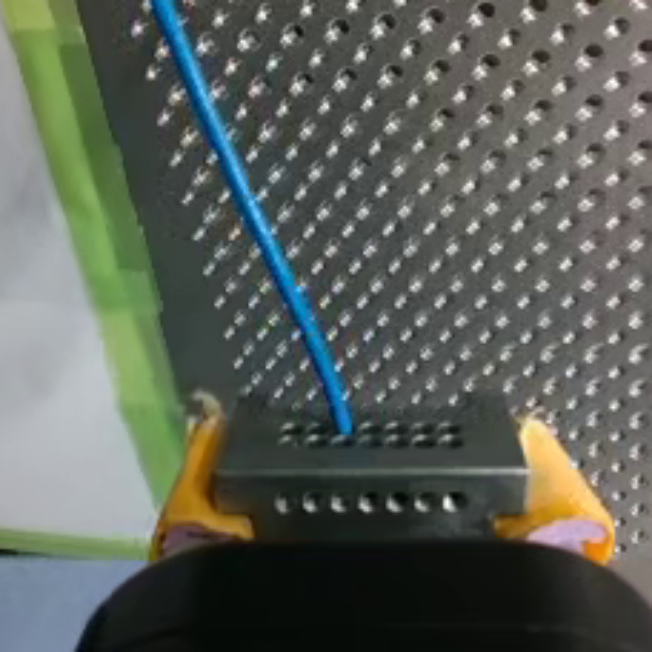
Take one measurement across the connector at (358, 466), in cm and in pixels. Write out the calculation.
Real span ≈ 4.1 cm
Opposite edges: (218, 466), (524, 466)
Apparent span = 524 − 218 = 306 px
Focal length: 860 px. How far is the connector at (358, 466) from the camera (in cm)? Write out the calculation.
Depth = focal length × real span / apparent span = 860 × 4.1 / 306 = 11.5 cm
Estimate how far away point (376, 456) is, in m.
0.116
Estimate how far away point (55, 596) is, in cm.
65.9
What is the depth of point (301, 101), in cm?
37.8
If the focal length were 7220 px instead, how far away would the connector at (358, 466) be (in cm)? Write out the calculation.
Depth = focal length × real span / apparent span = 7220 × 4.1 / 306 = 96.7 cm
